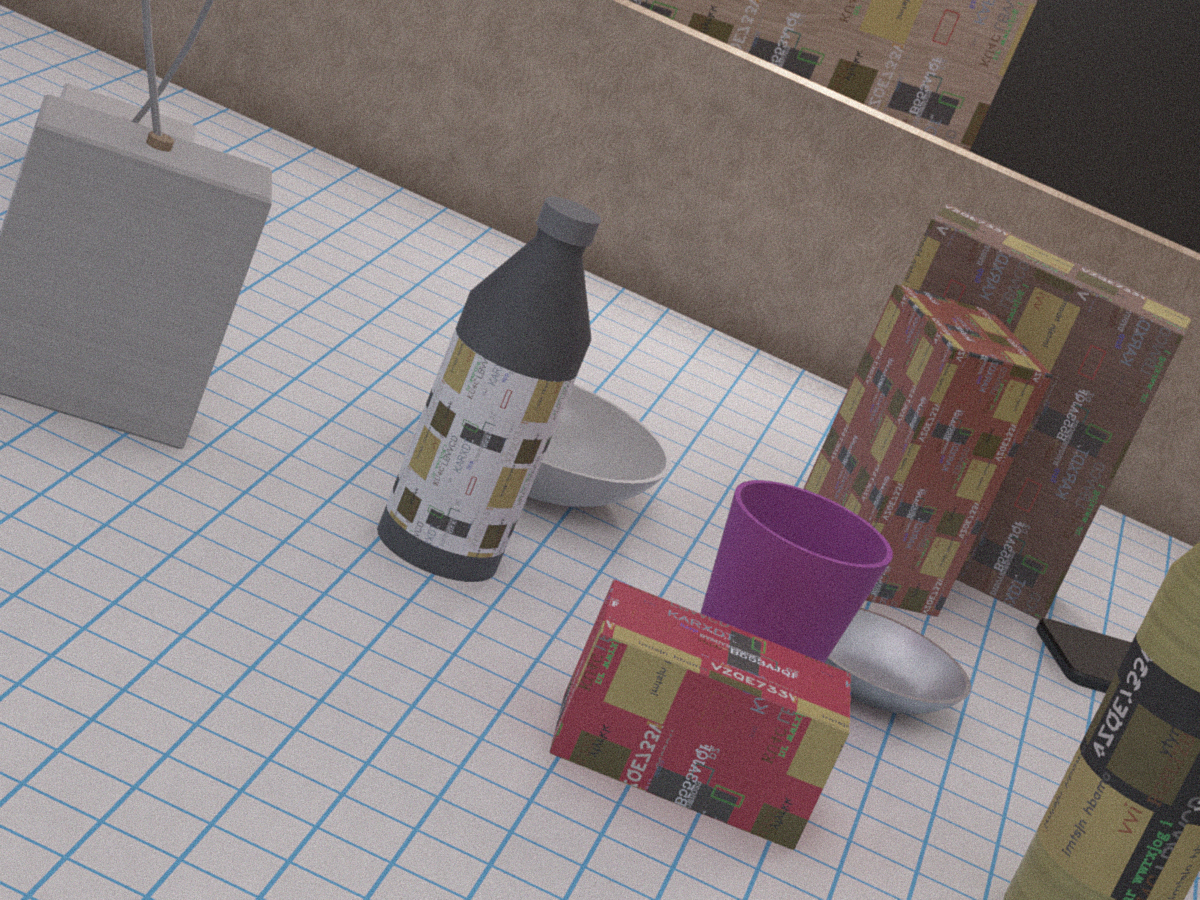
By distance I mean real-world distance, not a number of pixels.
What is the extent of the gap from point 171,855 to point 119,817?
0.028 metres

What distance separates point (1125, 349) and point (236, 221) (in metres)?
0.556

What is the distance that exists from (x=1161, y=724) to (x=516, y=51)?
0.897 m

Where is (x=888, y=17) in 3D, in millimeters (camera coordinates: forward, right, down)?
(4245, 432, -648)

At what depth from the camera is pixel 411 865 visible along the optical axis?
118.6 cm

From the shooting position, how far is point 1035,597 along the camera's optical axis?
173.1 centimetres

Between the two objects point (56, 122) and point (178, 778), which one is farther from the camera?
point (56, 122)

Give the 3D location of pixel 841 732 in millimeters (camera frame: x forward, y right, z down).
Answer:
(1308, 111, 130)

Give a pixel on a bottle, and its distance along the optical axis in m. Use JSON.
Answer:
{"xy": [495, 404], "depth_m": 1.424}

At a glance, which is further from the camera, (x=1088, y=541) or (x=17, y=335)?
(x=1088, y=541)

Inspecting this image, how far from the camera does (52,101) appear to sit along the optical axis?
4.718 ft

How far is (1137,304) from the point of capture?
1692 millimetres

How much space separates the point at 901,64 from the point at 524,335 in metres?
2.966

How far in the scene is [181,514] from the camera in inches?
55.48

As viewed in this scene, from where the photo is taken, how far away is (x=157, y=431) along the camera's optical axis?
1.472 metres

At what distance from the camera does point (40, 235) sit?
142.3 centimetres

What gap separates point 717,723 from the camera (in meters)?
1.312

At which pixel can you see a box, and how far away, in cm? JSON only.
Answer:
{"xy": [929, 437], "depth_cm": 161.4}

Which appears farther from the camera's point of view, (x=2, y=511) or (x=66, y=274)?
(x=66, y=274)
